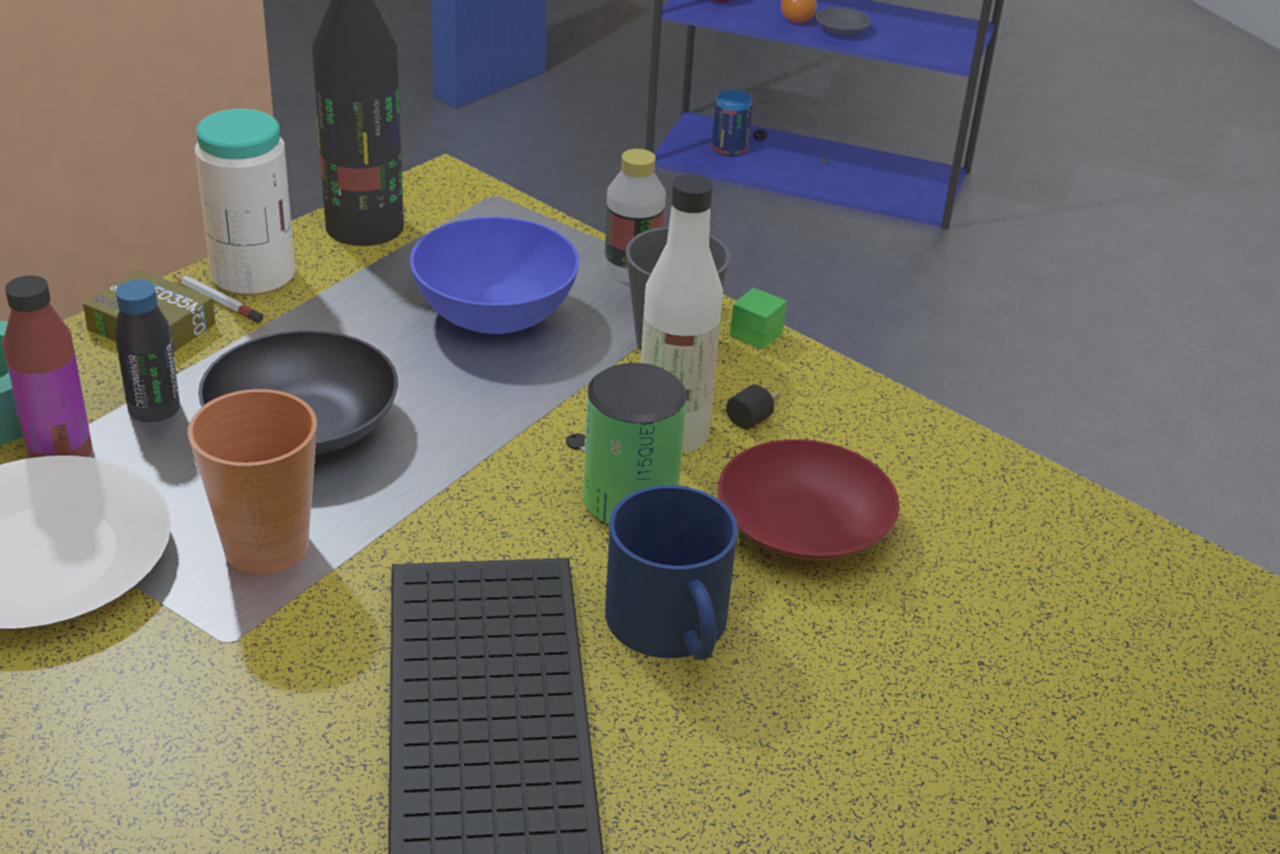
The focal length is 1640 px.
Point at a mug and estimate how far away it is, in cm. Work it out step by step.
Position in the image: (667, 594)
Edges: (660, 657), (677, 486)
Size in pixels = sqrt((677 - 660)^2 + (657 - 486)^2) = 172 px
Actual size: about 12.2 cm
Depth = focal length * actual size / size in pixels = 1640 * 12.2 / 172 = 116.3 cm
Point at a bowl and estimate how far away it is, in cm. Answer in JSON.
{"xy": [808, 498], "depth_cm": 128.7}
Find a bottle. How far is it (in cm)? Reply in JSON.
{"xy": [631, 208], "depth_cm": 148.5}
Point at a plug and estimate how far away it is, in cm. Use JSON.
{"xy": [751, 406], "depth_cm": 134.4}
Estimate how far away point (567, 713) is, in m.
1.076
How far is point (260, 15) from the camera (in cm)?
185.0
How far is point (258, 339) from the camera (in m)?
1.361
